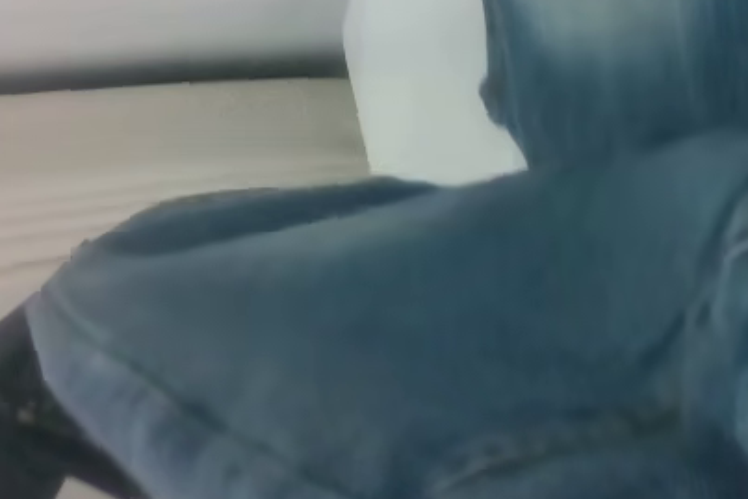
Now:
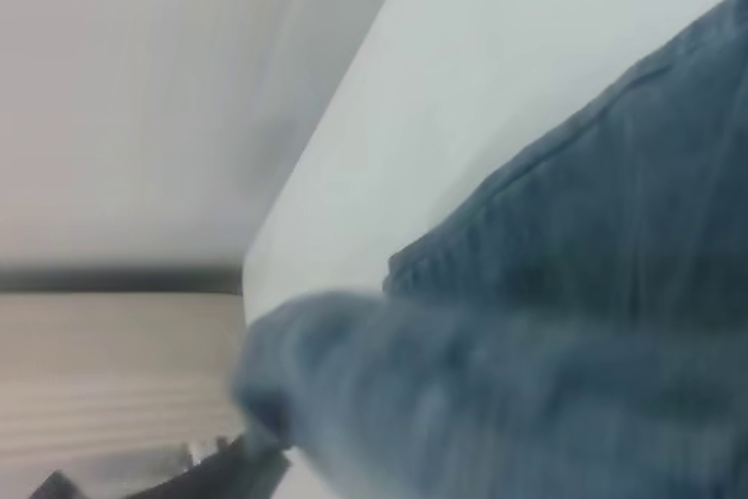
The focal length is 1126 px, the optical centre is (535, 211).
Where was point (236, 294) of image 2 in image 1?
[343, 83]
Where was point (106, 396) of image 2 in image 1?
[232, 186]
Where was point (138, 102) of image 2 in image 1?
out of view
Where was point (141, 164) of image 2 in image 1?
out of view
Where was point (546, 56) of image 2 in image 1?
out of view
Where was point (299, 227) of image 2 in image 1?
out of view
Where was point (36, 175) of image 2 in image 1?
out of view
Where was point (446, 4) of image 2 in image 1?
out of view
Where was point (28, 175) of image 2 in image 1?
out of view
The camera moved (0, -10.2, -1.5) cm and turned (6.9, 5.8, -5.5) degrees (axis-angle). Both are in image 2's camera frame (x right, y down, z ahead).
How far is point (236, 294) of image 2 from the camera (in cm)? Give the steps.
In image 1: (343, 83)
Lens distortion: small
With the camera's turn undone = (343, 83) rotated by (-6.9, -5.8, 5.5) degrees = (232, 194)
Parallax in y = 194 − 294 = -100 px
Pixels from centre = 194 − 211 = -17 px
Depth = (focal length × move down − pixels from centre × move ahead) / parallax = (1126 × (-10.2) − (-17) × (-1.5)) / (-100) = (-11485.2 − 25.5) / (-100) = -11510.7 / (-100) = 115.1 cm
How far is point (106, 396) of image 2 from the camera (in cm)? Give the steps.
In image 1: (232, 186)
Lens distortion: small
With the camera's turn undone = (232, 186) rotated by (-6.9, -5.8, 5.5) degrees = (102, 288)
Parallax in y = 288 − 396 = -108 px
Pixels from centre = 288 − 211 = 77 px
Depth = (focal length × move down − pixels from centre × move ahead) / parallax = (1126 × (-10.2) − 77 × (-1.5)) / (-108) = (-11485.2 − (-115.5)) / (-108) = -11369.7 / (-108) = 105.3 cm
